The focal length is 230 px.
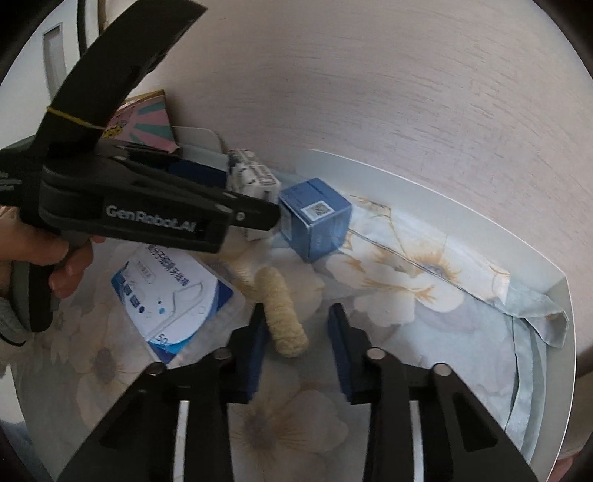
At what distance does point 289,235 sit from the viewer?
0.557 feet

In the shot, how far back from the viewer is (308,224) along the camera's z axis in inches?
5.65

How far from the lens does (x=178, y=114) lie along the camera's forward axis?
0.254 m

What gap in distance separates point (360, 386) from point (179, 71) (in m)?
0.352

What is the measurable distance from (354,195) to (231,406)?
195mm

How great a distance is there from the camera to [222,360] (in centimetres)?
7.8

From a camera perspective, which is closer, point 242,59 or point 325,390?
point 325,390

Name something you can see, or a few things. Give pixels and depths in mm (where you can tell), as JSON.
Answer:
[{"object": "floss-pick packet", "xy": [170, 297]}, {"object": "blue box", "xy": [318, 223], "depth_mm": 145}, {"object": "white tray", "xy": [481, 237]}, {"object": "pack", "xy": [252, 178]}, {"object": "cream yarn roll", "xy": [283, 315], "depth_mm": 121}]

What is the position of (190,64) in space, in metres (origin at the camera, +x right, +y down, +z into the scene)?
(-0.128, -0.219, 0.188)

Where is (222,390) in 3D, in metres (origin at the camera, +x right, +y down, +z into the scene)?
(-0.027, 0.053, 0.068)

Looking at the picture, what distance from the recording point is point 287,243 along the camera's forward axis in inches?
7.07

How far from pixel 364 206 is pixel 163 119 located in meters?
0.277

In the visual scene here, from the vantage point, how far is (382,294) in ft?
0.493

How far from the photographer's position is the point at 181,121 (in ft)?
0.855

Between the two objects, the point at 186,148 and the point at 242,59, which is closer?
the point at 242,59

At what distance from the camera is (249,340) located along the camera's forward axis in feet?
0.309

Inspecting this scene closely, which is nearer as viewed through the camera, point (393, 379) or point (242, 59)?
point (393, 379)

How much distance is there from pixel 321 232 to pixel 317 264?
27mm
